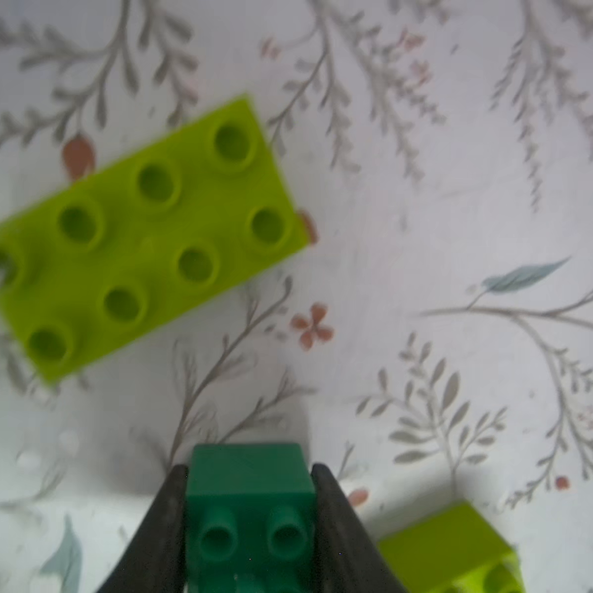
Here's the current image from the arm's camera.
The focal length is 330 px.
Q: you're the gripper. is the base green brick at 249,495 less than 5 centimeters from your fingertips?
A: Yes
